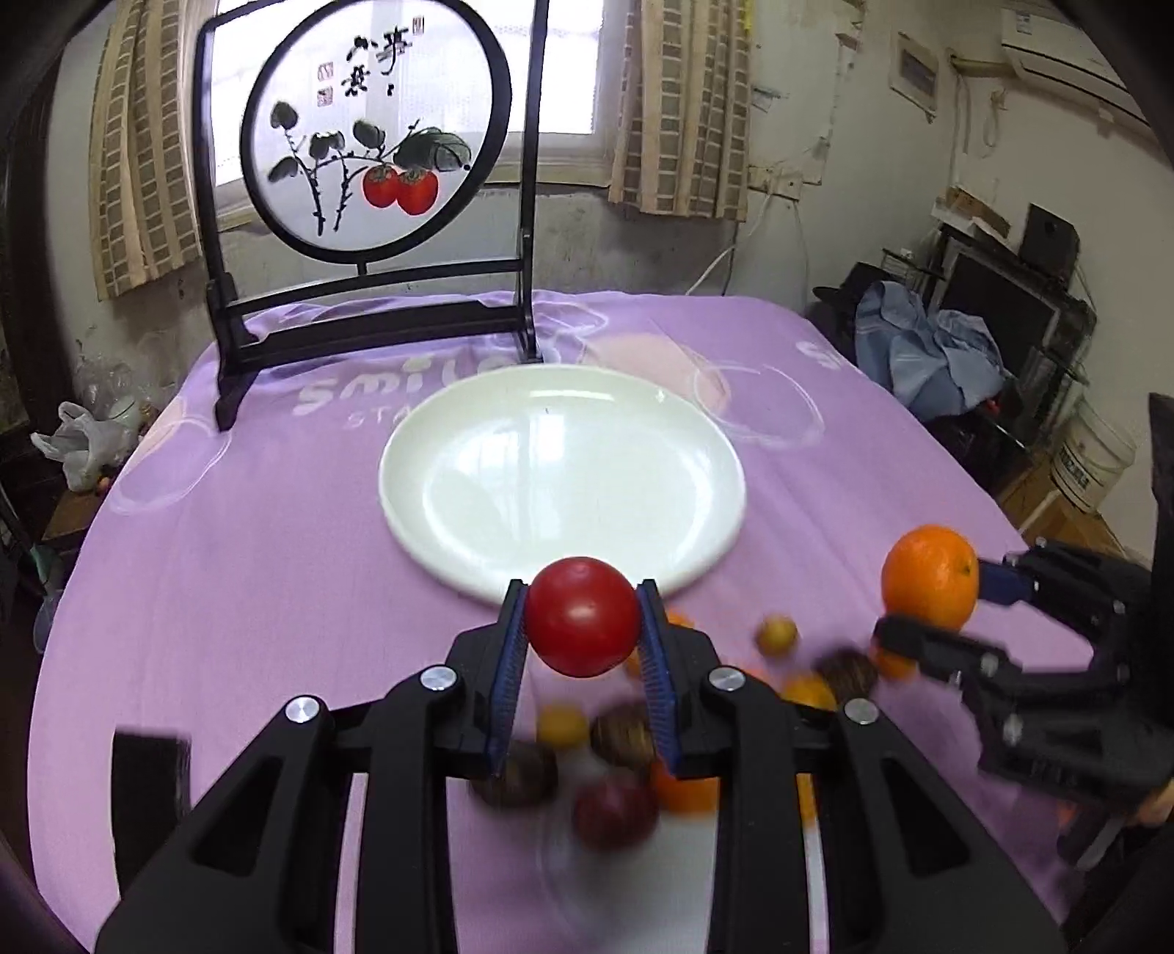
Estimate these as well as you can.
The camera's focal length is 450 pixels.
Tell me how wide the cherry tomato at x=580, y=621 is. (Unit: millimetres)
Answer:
I'd put it at 28 mm.
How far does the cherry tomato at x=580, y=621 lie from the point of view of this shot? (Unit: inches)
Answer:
It's roughly 4.0 in from the lens.
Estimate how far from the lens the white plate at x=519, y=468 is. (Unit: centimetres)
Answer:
34.1 cm or so.
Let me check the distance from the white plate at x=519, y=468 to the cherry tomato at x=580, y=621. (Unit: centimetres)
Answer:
My estimate is 24.8 cm.
